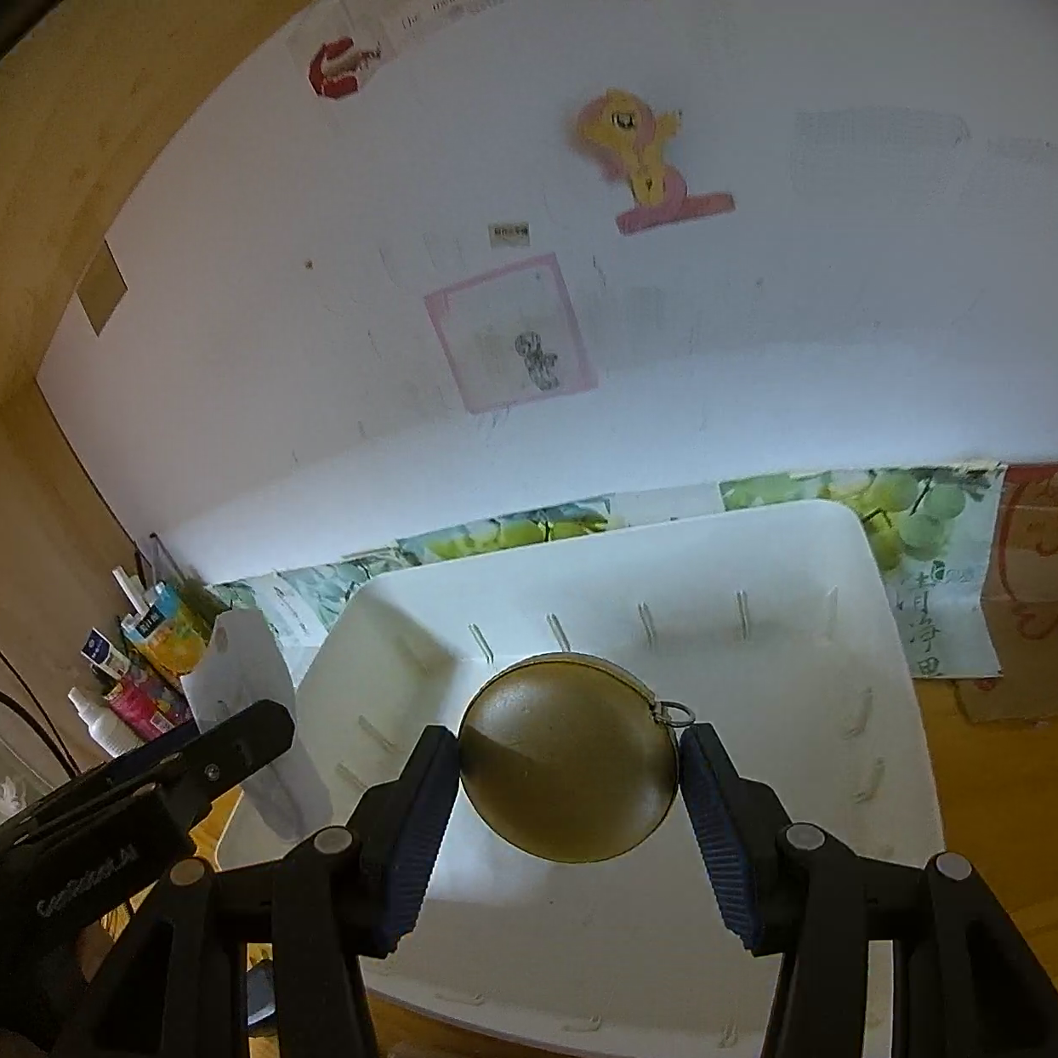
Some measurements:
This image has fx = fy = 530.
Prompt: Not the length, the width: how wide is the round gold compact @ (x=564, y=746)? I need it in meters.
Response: 0.052 m

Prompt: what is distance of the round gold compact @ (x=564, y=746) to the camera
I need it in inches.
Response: 4.4 in

